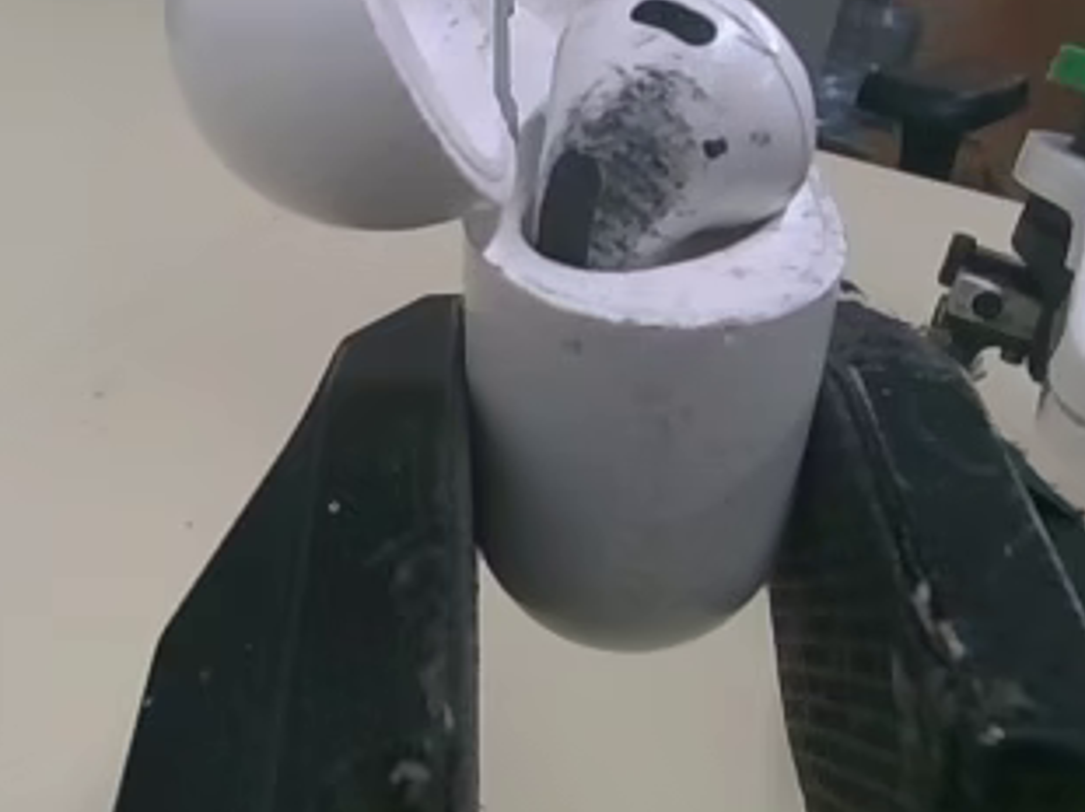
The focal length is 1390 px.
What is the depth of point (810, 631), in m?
0.075
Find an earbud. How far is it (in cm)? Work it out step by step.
Location: (684, 138)
Opposite edges: (547, 120), (813, 120)
Span in pixels = 813 - 547 = 266 px
True span ≈ 1.4 cm
Distance = focal length · true span / span in pixels = 1390 · 1.4 / 266 = 7.3 cm
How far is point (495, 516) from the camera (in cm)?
7.8
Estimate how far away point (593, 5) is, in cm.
7.5
